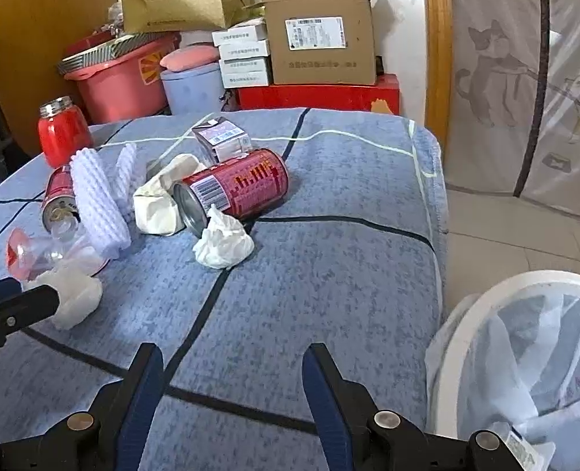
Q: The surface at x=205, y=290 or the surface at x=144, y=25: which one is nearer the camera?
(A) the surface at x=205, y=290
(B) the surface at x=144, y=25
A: (A)
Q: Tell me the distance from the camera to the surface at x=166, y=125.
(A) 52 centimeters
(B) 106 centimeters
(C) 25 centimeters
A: (A)
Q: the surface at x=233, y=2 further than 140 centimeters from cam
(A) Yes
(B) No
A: (B)
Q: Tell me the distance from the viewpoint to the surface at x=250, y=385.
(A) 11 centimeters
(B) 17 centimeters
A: (B)
